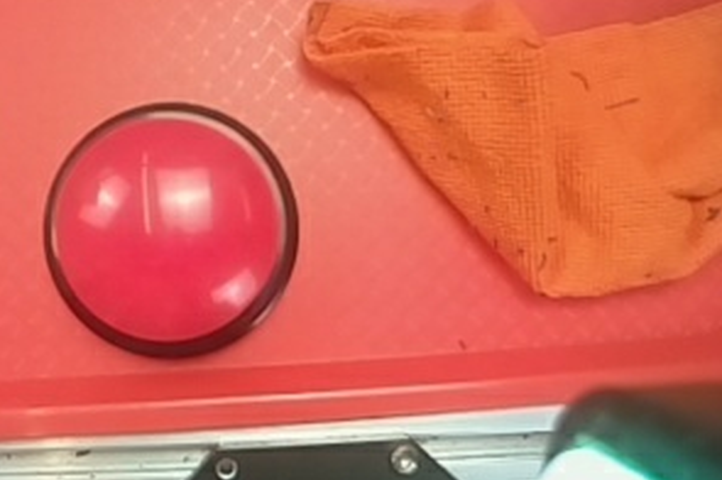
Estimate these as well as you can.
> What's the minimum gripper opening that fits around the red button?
8.3 cm
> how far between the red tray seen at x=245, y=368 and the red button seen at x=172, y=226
6.5 cm
